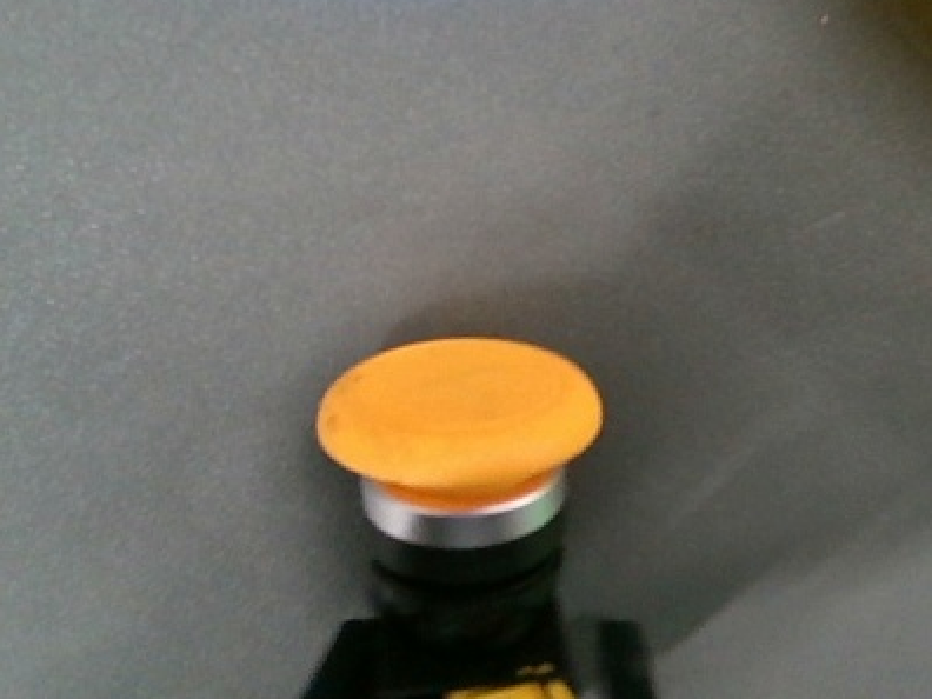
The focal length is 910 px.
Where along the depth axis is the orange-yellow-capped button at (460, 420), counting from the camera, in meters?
0.121 meters.
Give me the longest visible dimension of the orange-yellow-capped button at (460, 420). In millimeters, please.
39 millimeters.
